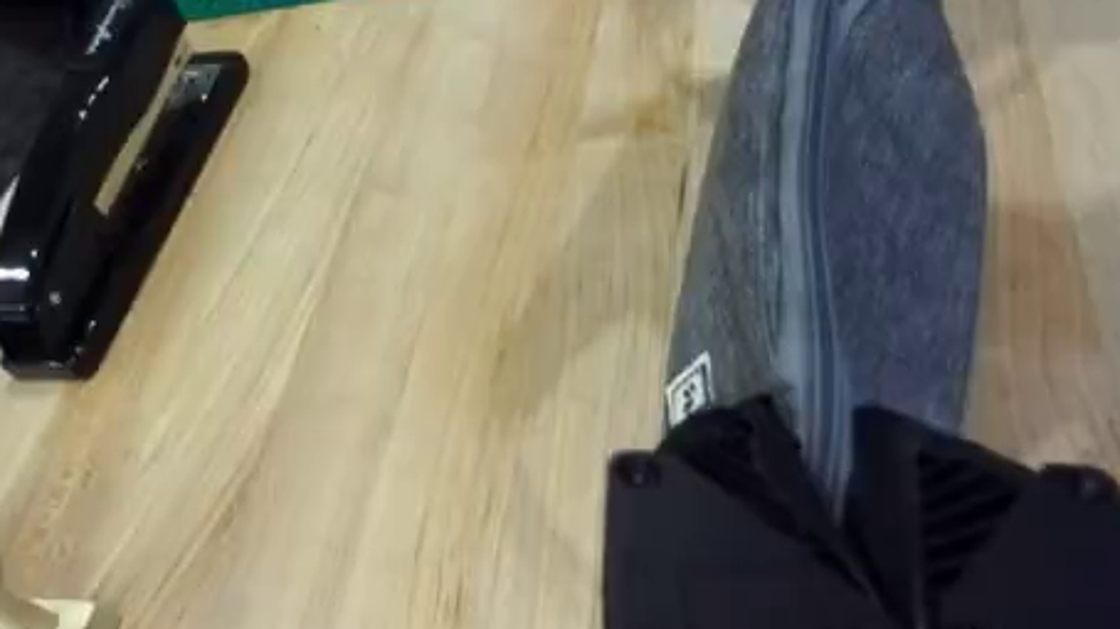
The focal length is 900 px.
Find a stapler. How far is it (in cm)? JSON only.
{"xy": [97, 208], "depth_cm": 35.5}
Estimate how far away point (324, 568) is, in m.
0.281
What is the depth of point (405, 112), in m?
0.406
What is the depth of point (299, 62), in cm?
44.1
